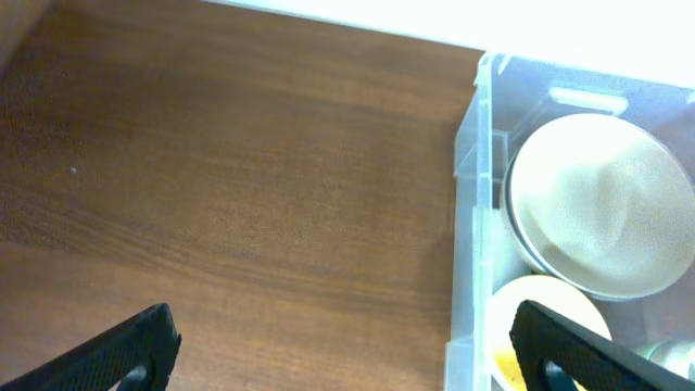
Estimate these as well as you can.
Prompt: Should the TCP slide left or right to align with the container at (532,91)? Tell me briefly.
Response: Right.

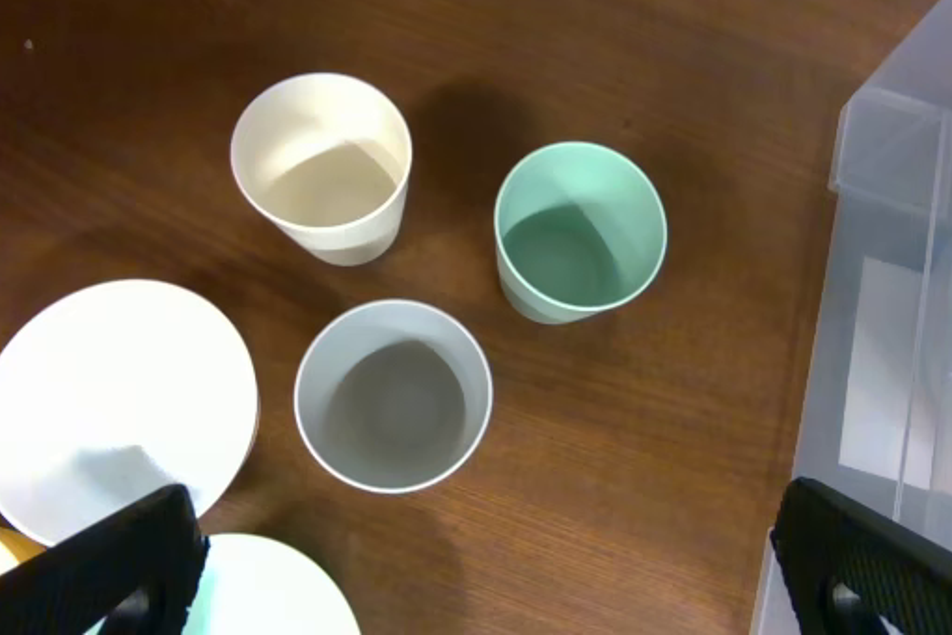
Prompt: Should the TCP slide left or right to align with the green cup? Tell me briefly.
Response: Right.

